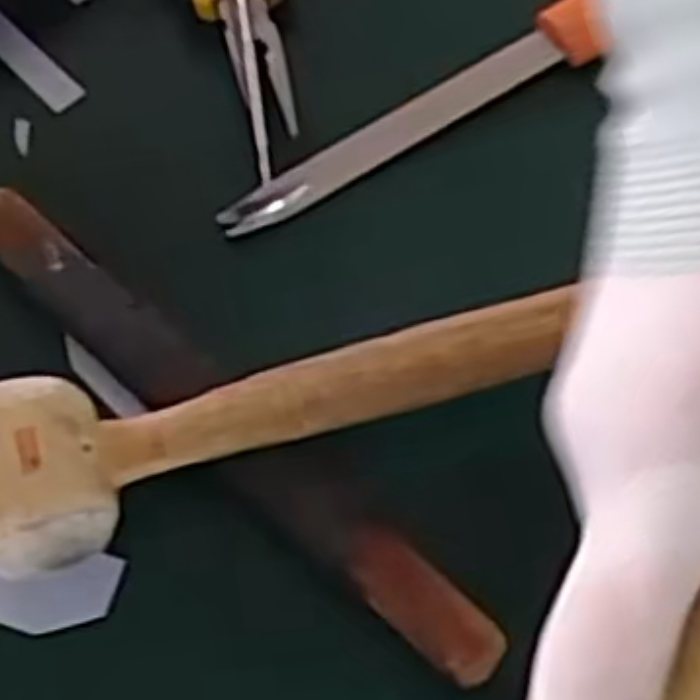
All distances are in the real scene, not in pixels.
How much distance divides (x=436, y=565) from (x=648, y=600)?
6.86 inches

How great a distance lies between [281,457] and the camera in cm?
40.1

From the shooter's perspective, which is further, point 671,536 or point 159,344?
point 159,344

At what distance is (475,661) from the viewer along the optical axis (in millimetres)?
389

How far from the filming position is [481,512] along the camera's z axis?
1.311 ft

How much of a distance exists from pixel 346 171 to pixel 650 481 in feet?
0.84

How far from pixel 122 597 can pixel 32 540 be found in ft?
0.16

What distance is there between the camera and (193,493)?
1.316 feet

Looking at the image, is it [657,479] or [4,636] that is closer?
[657,479]

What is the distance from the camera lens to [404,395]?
0.40 m

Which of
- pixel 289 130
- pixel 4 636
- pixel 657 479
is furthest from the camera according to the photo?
pixel 289 130

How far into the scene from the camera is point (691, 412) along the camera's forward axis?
0.22 meters

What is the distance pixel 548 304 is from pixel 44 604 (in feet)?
0.61

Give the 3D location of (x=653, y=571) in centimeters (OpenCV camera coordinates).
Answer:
(5.2, 3.8, 22.8)

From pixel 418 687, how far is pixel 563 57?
24.1 cm

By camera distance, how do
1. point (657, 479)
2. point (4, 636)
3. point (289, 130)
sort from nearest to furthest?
point (657, 479) < point (4, 636) < point (289, 130)

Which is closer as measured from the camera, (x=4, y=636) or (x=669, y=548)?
(x=669, y=548)

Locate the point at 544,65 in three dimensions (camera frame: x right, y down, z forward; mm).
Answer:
(75, -110, 487)

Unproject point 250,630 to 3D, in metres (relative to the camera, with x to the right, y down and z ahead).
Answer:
(-0.032, 0.087, 0.403)

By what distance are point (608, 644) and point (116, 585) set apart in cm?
21.3

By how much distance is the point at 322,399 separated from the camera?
39.7 cm

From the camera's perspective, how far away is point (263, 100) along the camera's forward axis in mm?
457

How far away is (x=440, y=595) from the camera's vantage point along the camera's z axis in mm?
396
